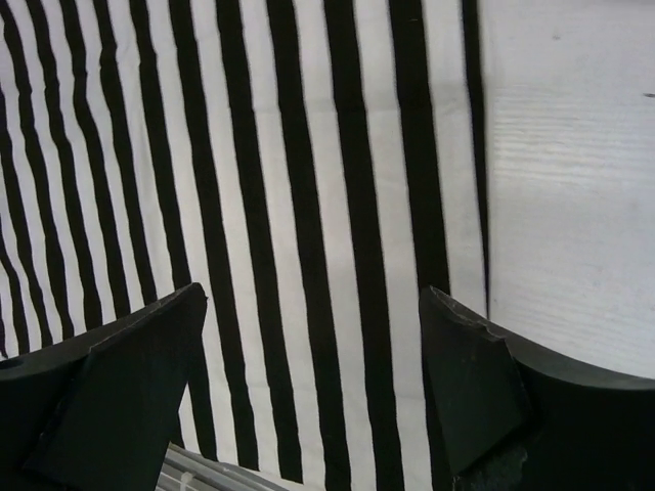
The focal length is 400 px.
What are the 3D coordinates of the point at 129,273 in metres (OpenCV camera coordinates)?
(-0.167, 0.019, 0.336)

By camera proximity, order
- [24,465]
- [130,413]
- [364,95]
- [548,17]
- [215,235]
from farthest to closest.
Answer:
[215,235]
[364,95]
[548,17]
[130,413]
[24,465]

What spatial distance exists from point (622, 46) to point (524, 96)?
44mm

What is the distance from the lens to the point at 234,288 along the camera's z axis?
0.968 ft

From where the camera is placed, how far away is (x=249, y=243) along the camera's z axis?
0.284m

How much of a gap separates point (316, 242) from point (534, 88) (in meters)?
0.150

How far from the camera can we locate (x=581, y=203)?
0.201 meters

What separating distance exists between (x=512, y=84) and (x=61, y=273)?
1.305ft

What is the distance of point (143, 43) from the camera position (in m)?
0.293

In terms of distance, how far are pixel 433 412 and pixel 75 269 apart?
33.0 centimetres

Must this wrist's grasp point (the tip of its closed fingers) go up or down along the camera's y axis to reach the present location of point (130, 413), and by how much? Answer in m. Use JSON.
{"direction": "down", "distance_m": 0.022}

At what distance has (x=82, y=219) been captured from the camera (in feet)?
1.146

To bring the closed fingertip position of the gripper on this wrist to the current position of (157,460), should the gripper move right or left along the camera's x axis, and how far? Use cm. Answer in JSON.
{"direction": "left", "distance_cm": 4.1}

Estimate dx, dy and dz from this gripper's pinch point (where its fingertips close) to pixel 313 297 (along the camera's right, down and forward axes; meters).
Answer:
(-0.003, 0.014, 0.121)

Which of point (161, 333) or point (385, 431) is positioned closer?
point (161, 333)

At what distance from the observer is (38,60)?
1.115ft

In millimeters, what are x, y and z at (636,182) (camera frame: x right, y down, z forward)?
(149, -33, 191)

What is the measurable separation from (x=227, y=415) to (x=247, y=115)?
23.0cm

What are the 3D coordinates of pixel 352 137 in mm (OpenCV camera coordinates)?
(15, -69, 243)

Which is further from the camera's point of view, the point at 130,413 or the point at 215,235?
the point at 215,235

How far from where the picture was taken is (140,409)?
3.91 inches

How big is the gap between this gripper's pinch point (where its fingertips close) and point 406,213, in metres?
0.109

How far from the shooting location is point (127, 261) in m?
0.335

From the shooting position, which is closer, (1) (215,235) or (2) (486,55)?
(2) (486,55)

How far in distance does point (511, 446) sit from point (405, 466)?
0.215 metres

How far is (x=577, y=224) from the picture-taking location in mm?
203

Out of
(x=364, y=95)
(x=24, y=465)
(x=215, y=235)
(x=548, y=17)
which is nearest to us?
(x=24, y=465)
